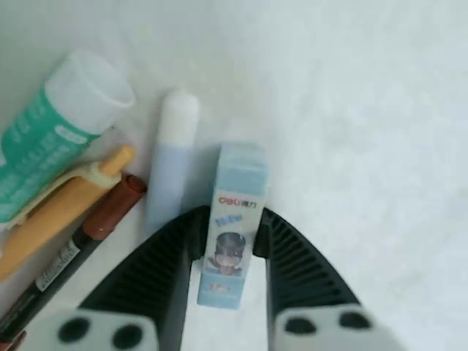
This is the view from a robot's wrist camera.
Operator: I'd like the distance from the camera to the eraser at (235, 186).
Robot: It's 108 millimetres away.
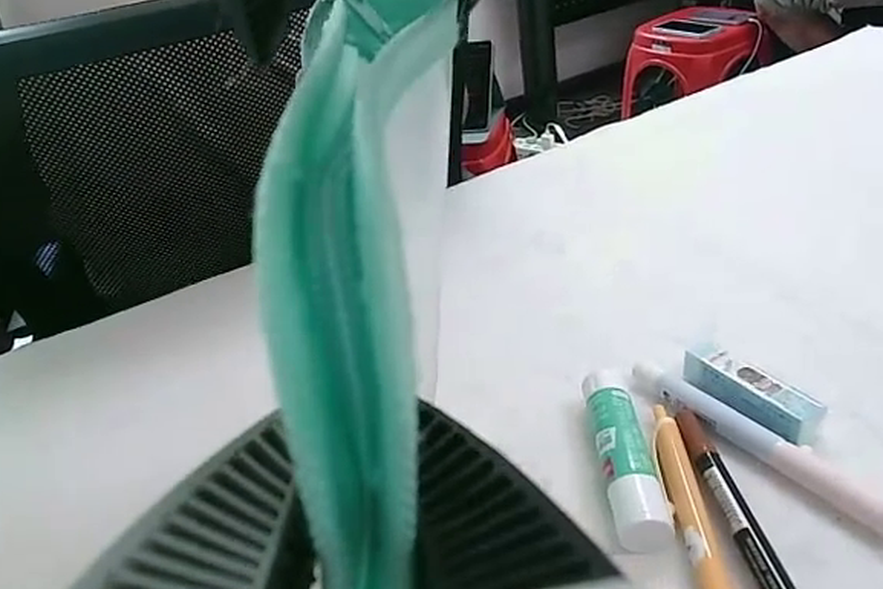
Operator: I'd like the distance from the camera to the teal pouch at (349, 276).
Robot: It's 102 millimetres away.
